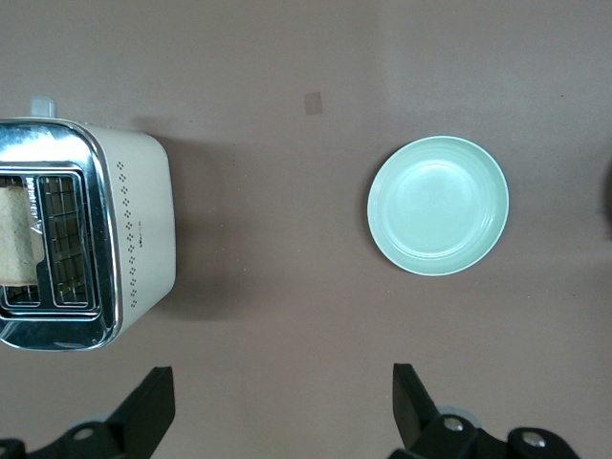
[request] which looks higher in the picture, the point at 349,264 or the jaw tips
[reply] The point at 349,264
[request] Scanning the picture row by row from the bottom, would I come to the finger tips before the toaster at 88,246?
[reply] Yes
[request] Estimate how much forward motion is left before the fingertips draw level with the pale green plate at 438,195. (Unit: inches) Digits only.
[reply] 14.9
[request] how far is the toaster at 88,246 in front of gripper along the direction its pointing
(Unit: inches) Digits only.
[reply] 8.6
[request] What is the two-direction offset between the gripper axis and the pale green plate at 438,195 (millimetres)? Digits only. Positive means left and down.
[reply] [-196, -84]
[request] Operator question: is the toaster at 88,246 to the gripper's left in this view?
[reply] Yes
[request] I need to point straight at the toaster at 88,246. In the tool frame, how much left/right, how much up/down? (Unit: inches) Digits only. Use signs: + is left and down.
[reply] [8.5, -1.2]
